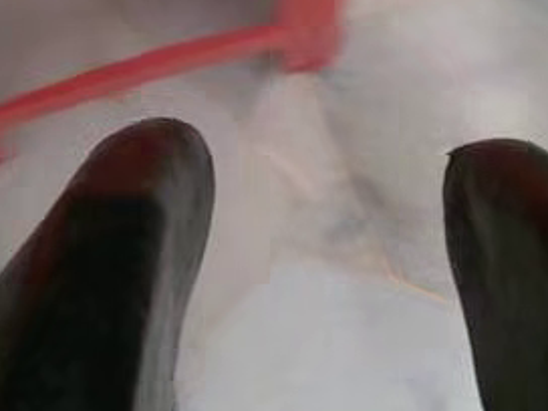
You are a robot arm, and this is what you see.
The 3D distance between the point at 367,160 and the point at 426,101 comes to 7.2 cm.
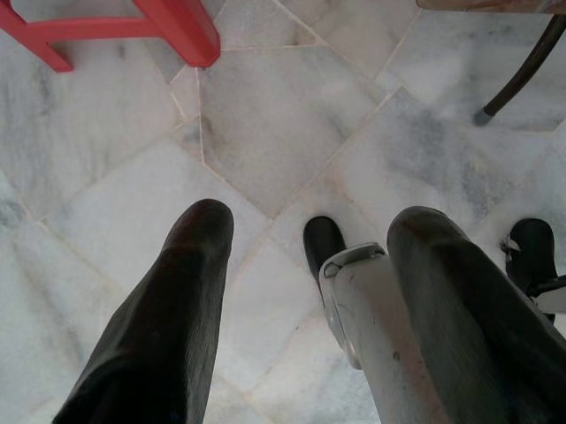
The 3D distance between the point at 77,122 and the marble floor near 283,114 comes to 40.2 cm.
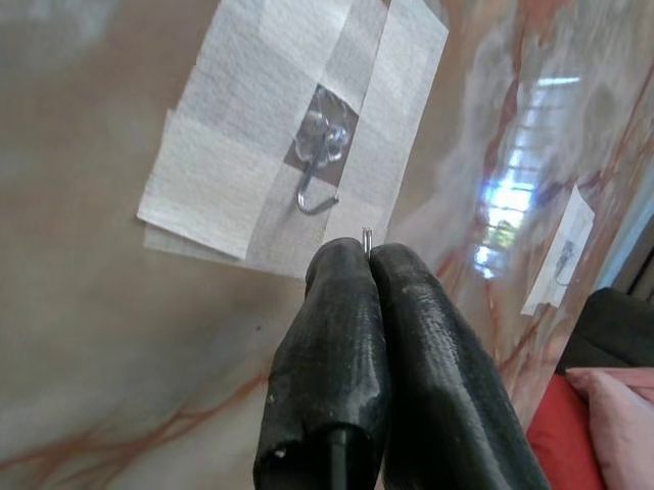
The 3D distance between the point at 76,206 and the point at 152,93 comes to 3.3 cm.
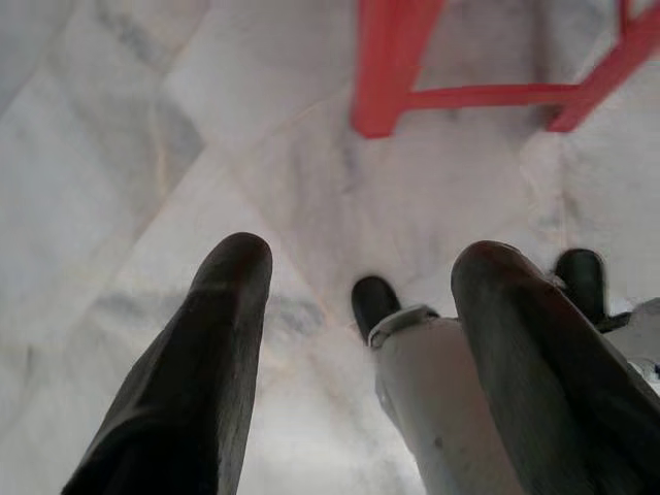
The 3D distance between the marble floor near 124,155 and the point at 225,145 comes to 17.5 cm.
